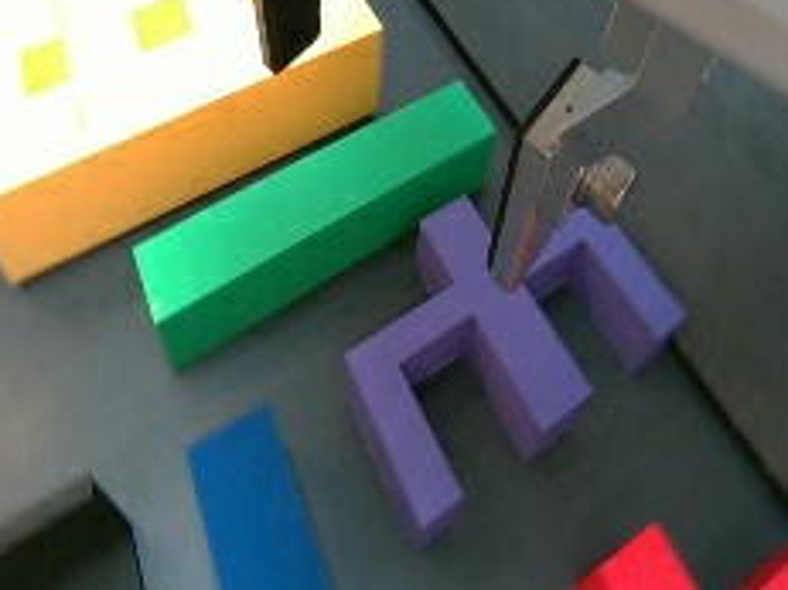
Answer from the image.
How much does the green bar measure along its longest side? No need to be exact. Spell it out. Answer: Twenty centimetres
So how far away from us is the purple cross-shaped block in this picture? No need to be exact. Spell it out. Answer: Twenty-five centimetres
